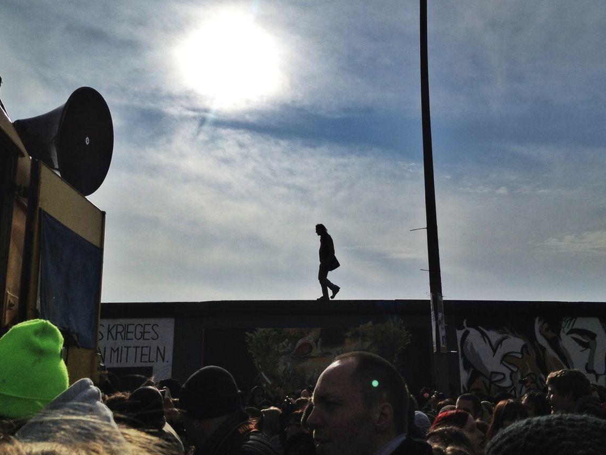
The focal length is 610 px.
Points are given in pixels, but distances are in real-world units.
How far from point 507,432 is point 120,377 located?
1475 centimetres

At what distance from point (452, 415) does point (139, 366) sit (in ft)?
41.8

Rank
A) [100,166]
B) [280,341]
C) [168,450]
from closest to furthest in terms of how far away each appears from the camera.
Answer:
1. [168,450]
2. [100,166]
3. [280,341]

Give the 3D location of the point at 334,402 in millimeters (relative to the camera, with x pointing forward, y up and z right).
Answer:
(2824, -803, 144)

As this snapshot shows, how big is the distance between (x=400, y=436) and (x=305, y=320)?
13.6 metres

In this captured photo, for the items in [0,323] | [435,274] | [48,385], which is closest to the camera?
[48,385]

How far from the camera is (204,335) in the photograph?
16320 millimetres

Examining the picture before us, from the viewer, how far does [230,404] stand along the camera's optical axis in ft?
12.4

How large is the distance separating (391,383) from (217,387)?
4.50 feet

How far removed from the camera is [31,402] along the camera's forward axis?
1961 mm

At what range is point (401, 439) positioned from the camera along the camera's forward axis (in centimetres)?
271

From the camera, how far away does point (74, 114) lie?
4.52 m

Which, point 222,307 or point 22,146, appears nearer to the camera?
point 22,146

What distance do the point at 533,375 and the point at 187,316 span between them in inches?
381

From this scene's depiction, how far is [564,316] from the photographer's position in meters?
17.5

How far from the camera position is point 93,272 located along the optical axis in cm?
455

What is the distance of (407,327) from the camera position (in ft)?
53.8

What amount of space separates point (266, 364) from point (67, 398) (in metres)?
14.6

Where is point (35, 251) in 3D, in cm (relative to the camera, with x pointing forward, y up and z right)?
(366, -14, -159)

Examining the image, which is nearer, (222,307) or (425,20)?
(425,20)

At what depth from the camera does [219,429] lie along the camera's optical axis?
363 cm

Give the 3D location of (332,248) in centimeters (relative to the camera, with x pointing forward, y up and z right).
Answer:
(1579, -54, 75)

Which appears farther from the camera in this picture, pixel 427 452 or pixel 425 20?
pixel 425 20
